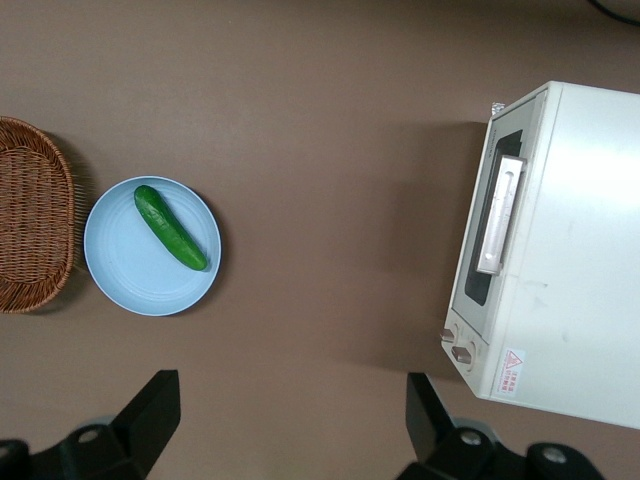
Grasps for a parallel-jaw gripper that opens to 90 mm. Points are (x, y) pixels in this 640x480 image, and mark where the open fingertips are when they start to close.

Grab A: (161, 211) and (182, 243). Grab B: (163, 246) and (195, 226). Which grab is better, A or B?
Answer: B

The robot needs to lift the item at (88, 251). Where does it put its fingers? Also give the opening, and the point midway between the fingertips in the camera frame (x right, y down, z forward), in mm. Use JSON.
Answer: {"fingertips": [[154, 237], [193, 221]], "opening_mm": 73, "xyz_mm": [-246, -18, 630]}

